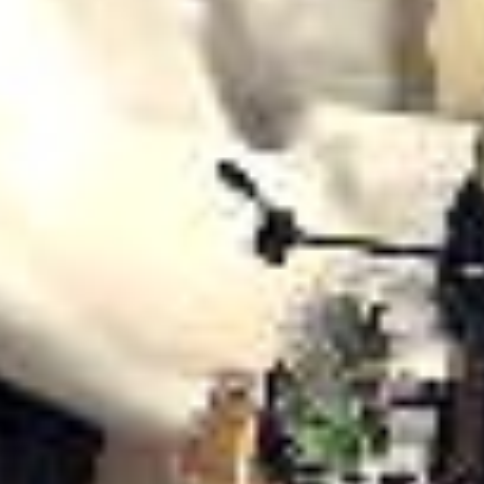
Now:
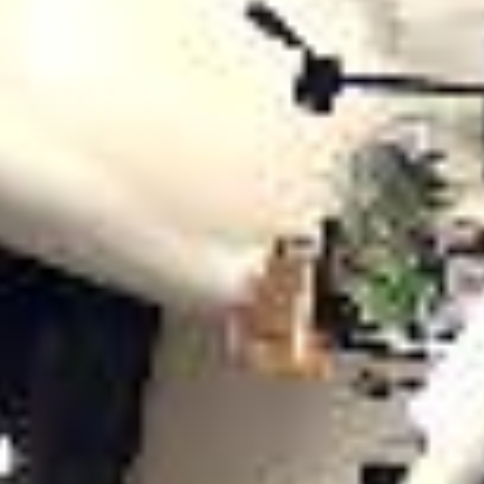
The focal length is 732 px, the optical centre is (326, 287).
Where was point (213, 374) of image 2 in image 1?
out of view
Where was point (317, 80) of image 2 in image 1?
[275, 232]
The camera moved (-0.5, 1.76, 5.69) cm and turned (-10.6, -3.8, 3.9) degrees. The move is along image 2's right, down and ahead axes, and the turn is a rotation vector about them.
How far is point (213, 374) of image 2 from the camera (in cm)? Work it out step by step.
Same point in image 1: out of view, so can't triangulate
Depth by eye ≈ 658.1 cm
